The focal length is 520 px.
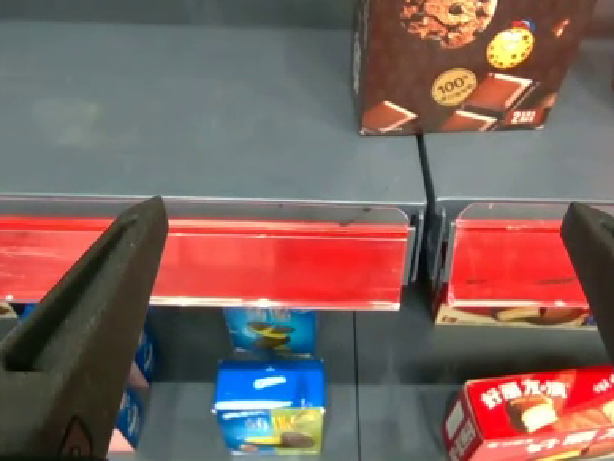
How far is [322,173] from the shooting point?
9.13 inches

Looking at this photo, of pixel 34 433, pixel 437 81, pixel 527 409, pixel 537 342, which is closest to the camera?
pixel 34 433

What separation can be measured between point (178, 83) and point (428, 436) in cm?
46.9

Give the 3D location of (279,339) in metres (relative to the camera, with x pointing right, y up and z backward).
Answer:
(-0.030, -0.123, -0.583)

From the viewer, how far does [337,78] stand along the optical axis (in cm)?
27.9

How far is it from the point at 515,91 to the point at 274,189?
0.12 metres

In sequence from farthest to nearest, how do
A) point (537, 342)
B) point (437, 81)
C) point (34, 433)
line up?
point (537, 342)
point (437, 81)
point (34, 433)

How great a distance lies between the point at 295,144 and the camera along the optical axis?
245 millimetres

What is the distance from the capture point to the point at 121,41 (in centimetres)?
30.2

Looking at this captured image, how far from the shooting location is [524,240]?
0.21 metres

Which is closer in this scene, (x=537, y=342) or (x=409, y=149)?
(x=409, y=149)

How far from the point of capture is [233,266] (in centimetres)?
22.6

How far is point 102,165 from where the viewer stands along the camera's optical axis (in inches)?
9.32

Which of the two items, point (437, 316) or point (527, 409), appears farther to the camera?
point (437, 316)

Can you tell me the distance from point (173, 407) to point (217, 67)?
436mm

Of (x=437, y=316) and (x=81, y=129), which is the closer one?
(x=81, y=129)

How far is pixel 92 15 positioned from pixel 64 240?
0.560 ft

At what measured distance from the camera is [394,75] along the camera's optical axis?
0.727ft

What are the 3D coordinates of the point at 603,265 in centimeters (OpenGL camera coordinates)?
(6.2, -0.7, -10.5)

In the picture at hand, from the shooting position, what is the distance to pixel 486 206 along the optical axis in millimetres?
217

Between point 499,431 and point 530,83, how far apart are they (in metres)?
0.35

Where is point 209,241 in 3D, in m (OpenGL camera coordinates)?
(-0.041, -0.005, -0.220)

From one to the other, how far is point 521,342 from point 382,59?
20.36 inches
